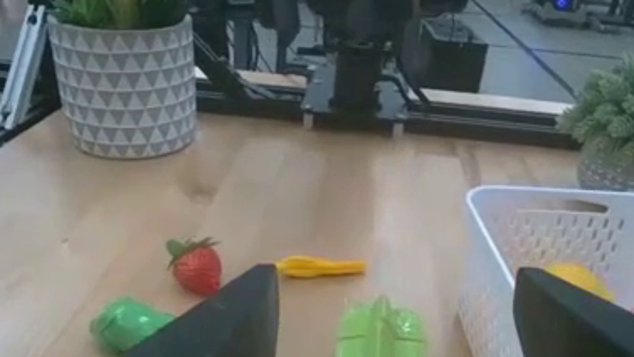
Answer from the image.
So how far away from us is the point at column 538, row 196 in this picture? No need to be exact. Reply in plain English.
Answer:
The camera sees the point at column 538, row 196 at a depth of 350mm.
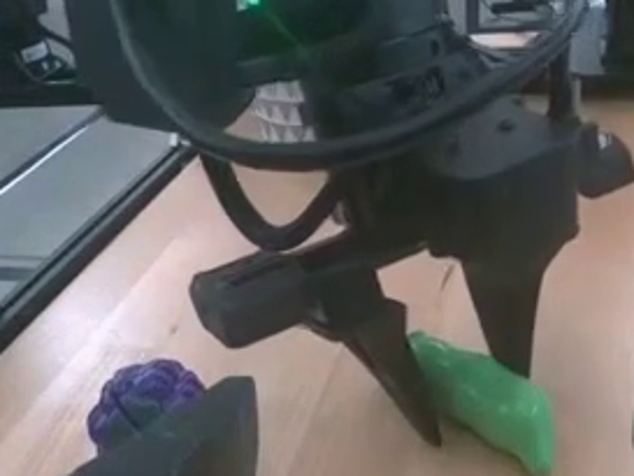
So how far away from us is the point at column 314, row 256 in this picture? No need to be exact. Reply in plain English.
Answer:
The camera sees the point at column 314, row 256 at a depth of 269mm.
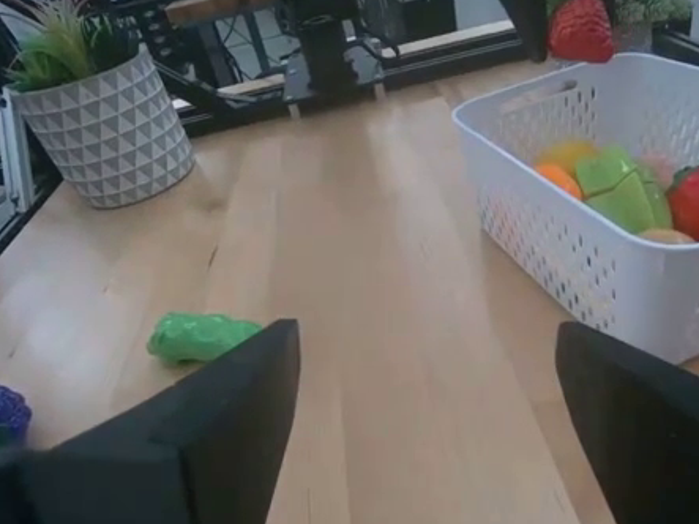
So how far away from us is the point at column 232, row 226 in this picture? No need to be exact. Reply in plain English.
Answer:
The camera sees the point at column 232, row 226 at a depth of 457mm.
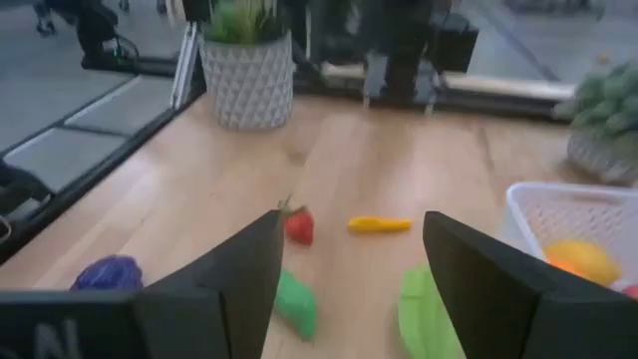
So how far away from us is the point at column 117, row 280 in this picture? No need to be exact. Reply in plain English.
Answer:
The camera sees the point at column 117, row 280 at a depth of 237mm.
